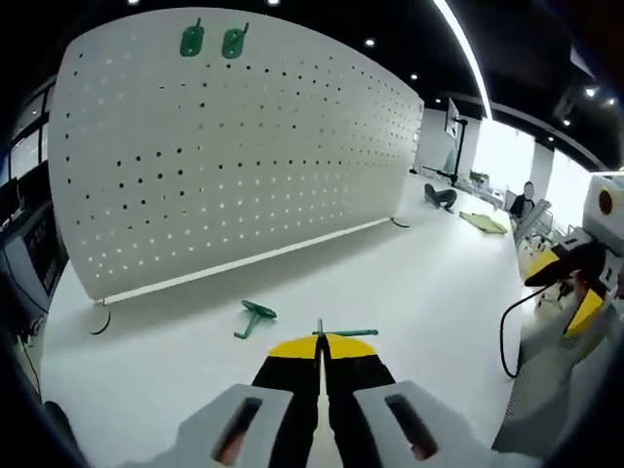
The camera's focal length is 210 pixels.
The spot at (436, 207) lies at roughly 30.9 inches from the camera.
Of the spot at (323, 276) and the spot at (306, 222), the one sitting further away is the spot at (306, 222).
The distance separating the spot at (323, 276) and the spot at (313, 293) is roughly 1.7 inches.
